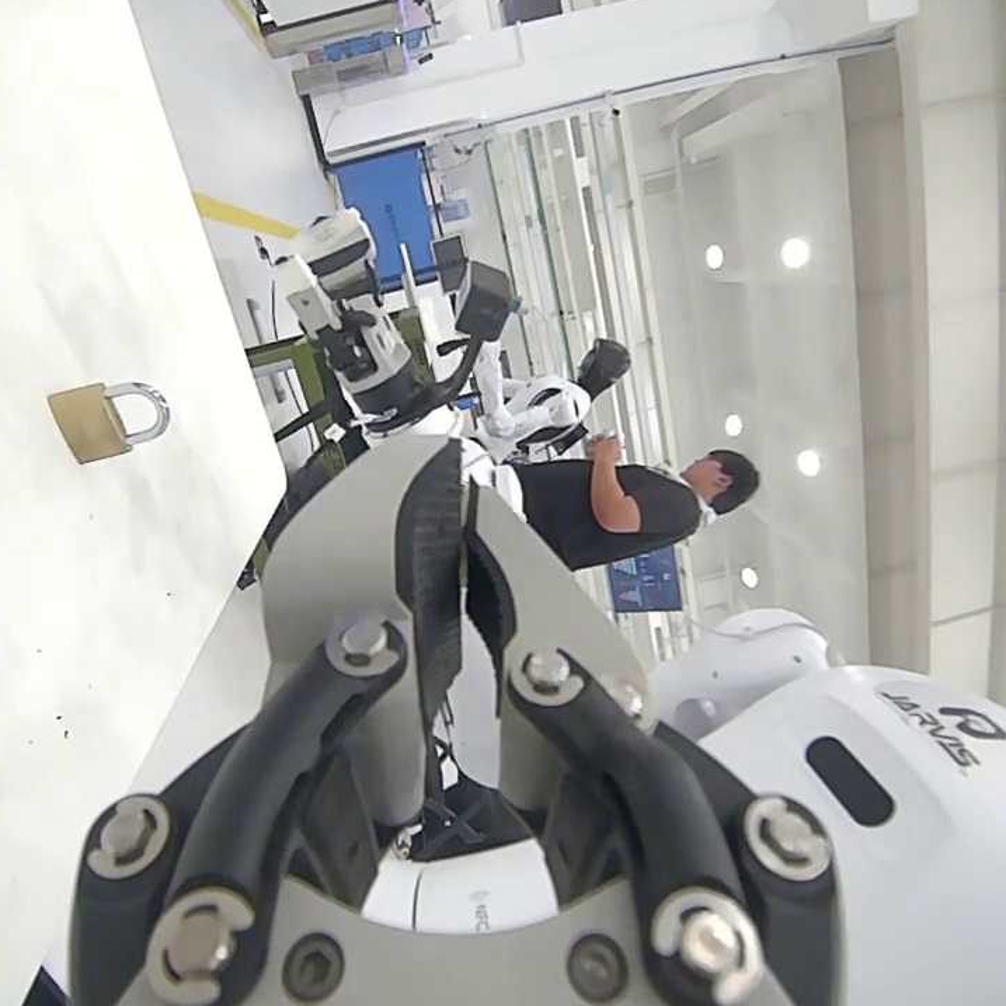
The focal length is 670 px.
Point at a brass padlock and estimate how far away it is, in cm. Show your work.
Location: (84, 414)
Edges: (103, 384), (121, 453)
Size in the image = sqrt((121 - 103)^2 + (453 - 384)^2) = 71 px
Real size: about 4.2 cm
Depth = focal length * real size / size in the image = 670 * 4.2 / 71 = 39.6 cm
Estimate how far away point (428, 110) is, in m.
4.220
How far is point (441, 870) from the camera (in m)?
0.436
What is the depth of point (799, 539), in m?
5.137
